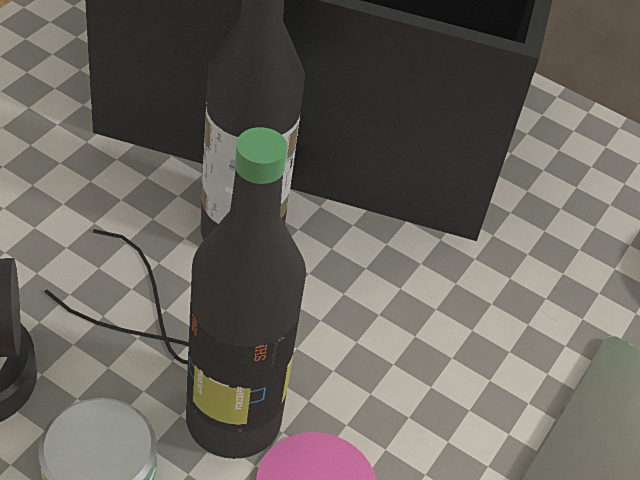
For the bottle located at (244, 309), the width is 73 mm.
